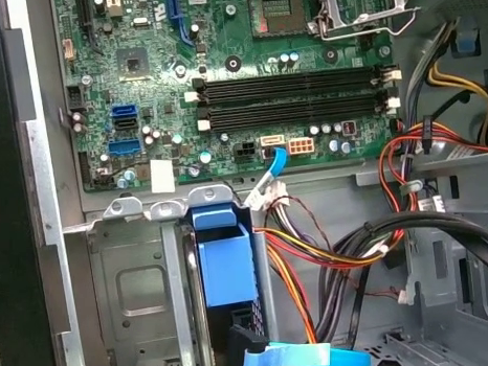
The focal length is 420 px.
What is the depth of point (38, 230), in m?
0.147
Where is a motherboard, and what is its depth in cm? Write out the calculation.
Location: (200, 67)
Edges: (65, 77), (391, 58)
Apparent size = sqrt((391 - 65)**2 + (77 - 58)**2) = 327 px
Physical size ~ 24.8 cm
Depth = focal length * physical size / apparent size = 420 * 24.8 / 327 = 31.9 cm
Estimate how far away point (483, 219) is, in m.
0.254
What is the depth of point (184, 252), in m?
0.177
